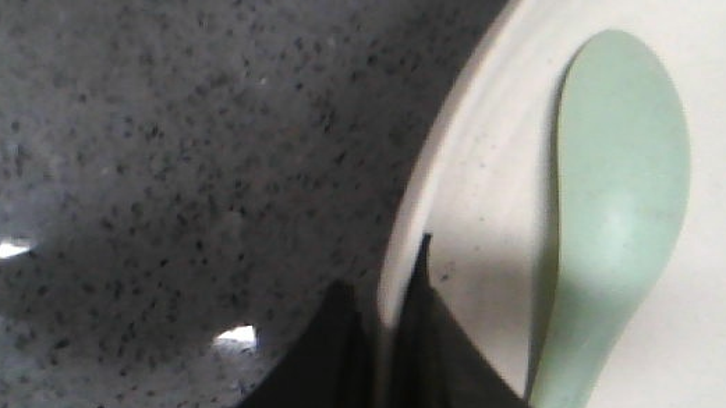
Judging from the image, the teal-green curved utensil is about four inches long.
